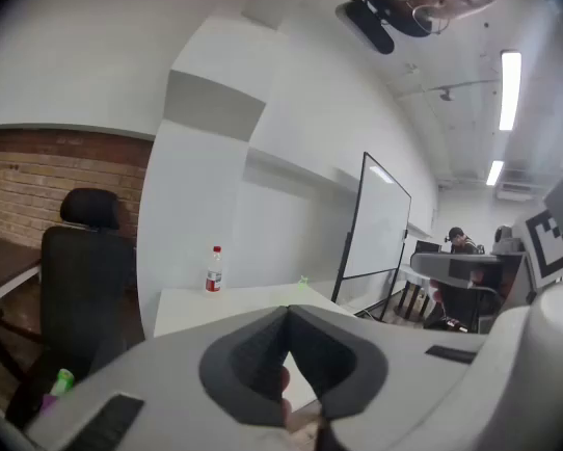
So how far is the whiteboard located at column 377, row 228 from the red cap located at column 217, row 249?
Somewhere around 115.3 cm.
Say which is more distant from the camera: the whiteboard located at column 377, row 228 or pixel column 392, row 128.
Pixel column 392, row 128 sits farther back.
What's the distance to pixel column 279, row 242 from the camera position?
Somewhere near 104.0 cm.
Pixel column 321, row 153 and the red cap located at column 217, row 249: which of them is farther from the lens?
pixel column 321, row 153
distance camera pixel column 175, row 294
I'd estimate 53.8 cm.
